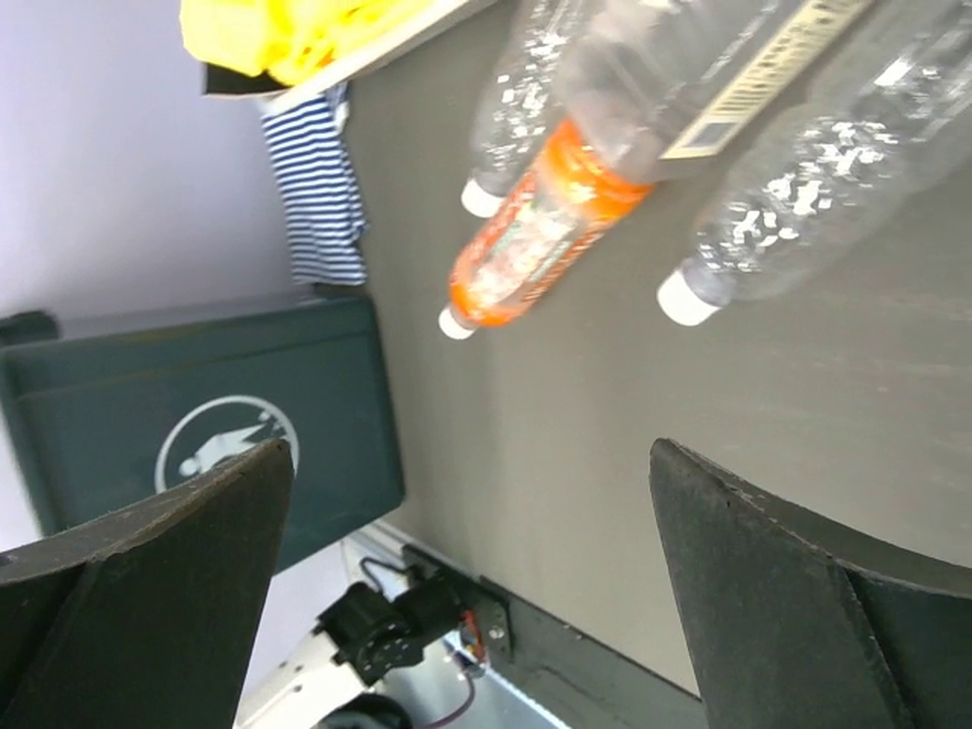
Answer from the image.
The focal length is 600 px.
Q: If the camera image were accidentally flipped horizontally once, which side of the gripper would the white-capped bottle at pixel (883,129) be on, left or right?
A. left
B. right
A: A
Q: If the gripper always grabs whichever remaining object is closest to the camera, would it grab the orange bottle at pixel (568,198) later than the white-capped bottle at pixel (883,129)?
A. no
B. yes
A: B
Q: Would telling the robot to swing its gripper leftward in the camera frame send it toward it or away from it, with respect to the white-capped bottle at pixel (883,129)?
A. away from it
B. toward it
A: A
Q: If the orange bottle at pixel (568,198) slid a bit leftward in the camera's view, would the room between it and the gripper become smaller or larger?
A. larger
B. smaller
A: B
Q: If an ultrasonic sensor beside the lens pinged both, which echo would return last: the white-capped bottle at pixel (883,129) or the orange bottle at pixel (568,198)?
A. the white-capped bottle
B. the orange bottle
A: B
